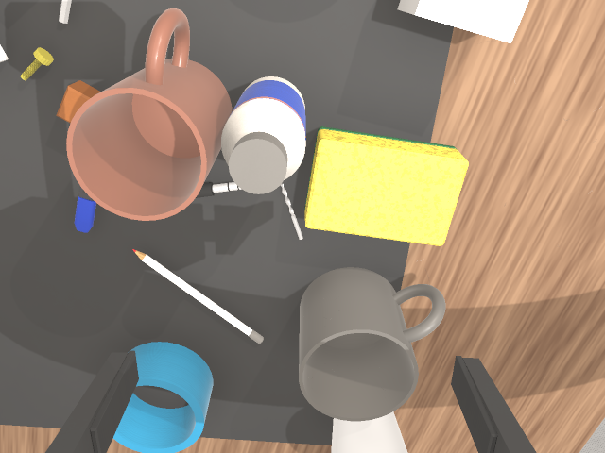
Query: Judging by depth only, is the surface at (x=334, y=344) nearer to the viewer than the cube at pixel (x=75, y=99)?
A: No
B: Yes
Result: A
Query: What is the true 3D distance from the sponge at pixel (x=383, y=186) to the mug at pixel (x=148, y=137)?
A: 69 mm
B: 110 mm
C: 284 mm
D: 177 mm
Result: D
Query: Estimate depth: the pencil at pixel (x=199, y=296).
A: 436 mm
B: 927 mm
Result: A
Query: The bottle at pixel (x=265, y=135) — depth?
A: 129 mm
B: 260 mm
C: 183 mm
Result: B
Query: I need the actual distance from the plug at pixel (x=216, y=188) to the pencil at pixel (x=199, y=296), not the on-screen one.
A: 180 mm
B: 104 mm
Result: B
